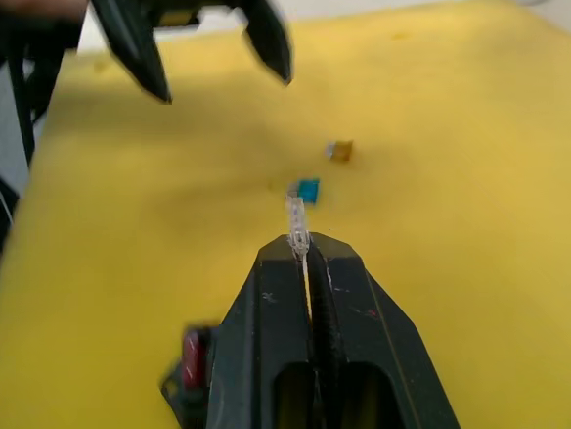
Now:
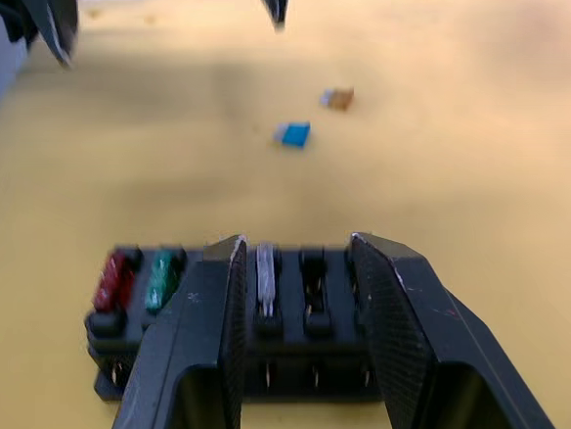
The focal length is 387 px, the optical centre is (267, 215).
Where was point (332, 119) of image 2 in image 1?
[337, 173]
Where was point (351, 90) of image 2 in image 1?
[351, 143]
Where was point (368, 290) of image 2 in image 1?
on the gripper
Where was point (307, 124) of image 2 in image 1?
[316, 180]
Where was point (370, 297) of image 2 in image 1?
on the gripper
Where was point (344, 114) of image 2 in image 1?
[346, 166]
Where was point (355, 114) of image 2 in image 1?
[355, 166]
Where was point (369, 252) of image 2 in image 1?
on the gripper
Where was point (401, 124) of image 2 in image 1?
[397, 175]
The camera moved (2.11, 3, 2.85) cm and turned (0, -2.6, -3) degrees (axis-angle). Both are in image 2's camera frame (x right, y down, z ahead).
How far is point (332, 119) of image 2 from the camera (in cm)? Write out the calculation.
Same point in image 1: (337, 173)
Lens distortion: small
Corrected for the turn = (337, 173) rotated by (0, 2.6, 3) degrees = (357, 177)
Disparity in y = 177 - 119 = 58 px
Pixels from centre = 177 - 215 = -38 px
Depth = (focal length * move down - pixels from centre * move ahead) / disparity = (387 * 3 - (-38) * 2.85) / 58 = (1161 - (-108.3)) / 58 = 1269.3 / 58 = 21.9 cm
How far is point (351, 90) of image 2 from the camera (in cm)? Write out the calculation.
Same point in image 1: (351, 143)
Lens distortion: small
Corrected for the turn = (351, 143) rotated by (0, 2.6, 3) degrees = (373, 147)
Disparity in y = 147 - 90 = 57 px
Pixels from centre = 147 - 215 = -68 px
Depth = (focal length * move down - pixels from centre * move ahead) / disparity = (387 * 3 - (-68) * 2.85) / 57 = (1161 - (-193.8)) / 57 = 1354.8 / 57 = 23.8 cm
